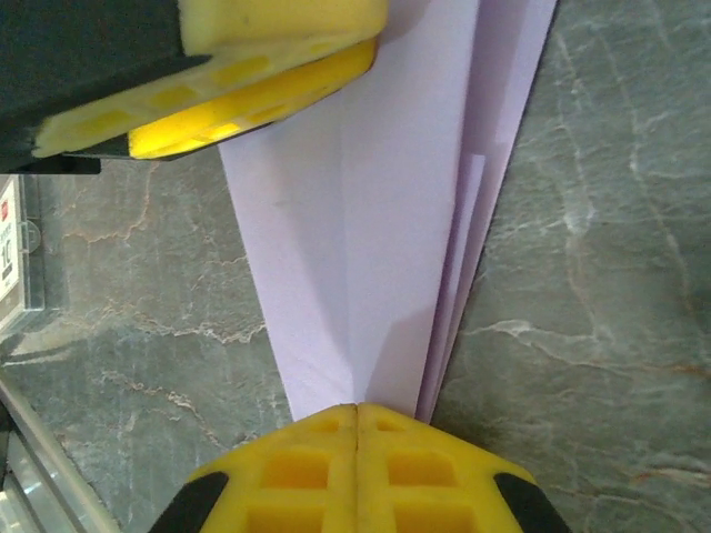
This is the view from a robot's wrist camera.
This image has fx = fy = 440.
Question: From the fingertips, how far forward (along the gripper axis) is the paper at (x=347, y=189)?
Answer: About 0.03m.

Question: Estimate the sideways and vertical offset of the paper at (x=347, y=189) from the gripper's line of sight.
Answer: Left by 0.00m / up by 0.04m.

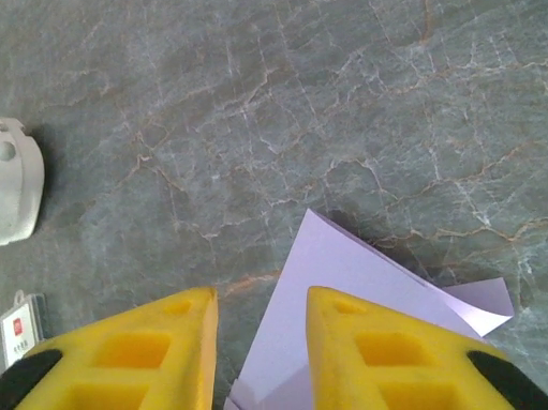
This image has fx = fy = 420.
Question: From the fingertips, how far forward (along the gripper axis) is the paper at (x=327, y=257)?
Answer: About 0.07m.

